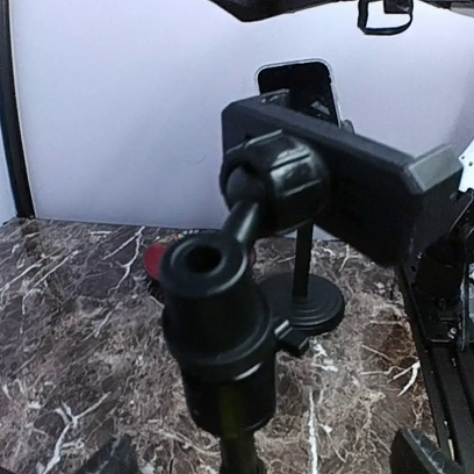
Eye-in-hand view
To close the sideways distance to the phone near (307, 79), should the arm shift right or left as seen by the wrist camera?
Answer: right
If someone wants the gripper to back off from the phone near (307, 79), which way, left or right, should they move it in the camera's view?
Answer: left
